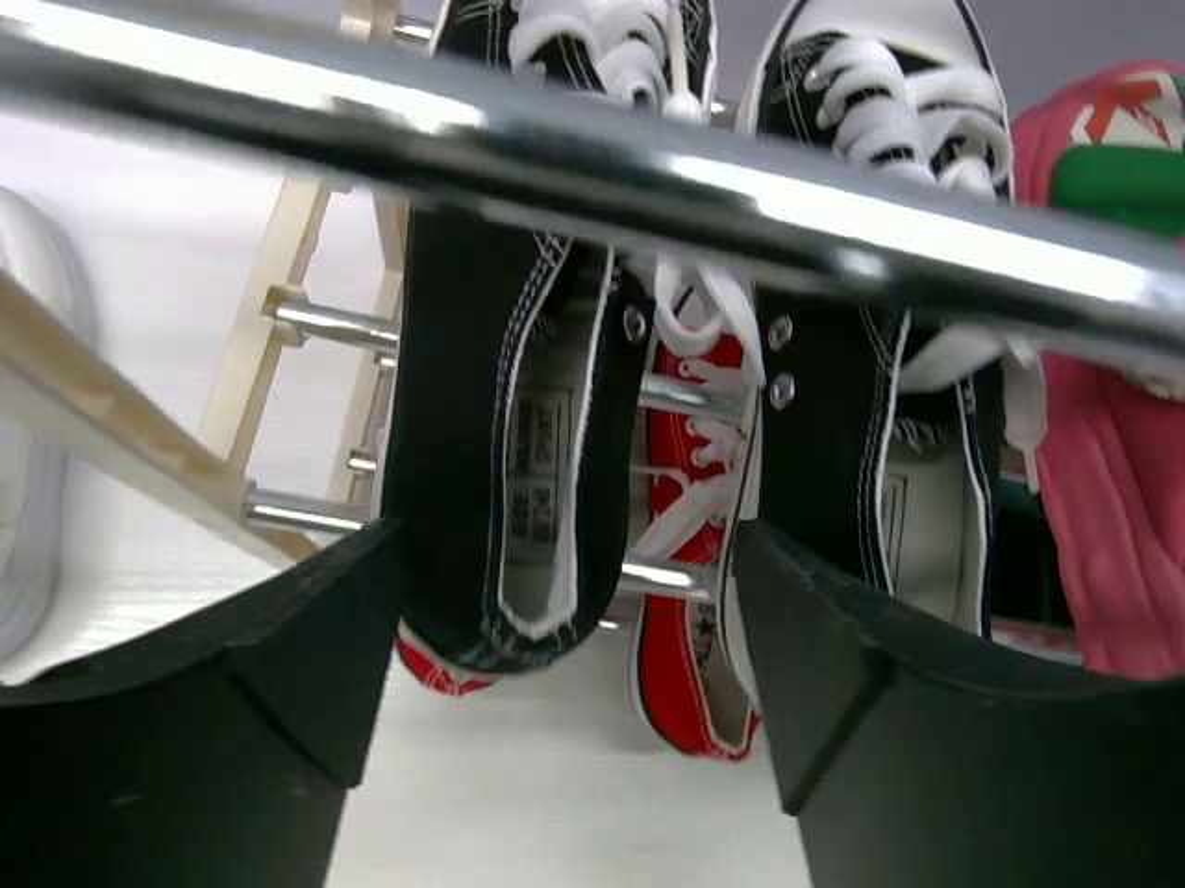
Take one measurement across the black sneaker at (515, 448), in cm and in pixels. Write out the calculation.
Actual size ≈ 4.8 cm
Endpoints: (390, 435), (627, 461)
Size in pixels = √((627 - 390)² + (461 - 435)²) = 238 px
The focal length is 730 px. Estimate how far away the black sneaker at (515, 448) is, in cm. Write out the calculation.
Distance = focal length · actual size / size in pixels = 730 · 4.8 / 238 = 14.7 cm
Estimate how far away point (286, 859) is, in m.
0.09
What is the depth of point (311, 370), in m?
0.40
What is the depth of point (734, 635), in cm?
18.5
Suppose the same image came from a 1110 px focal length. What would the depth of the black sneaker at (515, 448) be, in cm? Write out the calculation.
Distance = focal length · actual size / size in pixels = 1110 · 4.8 / 238 = 22.4 cm
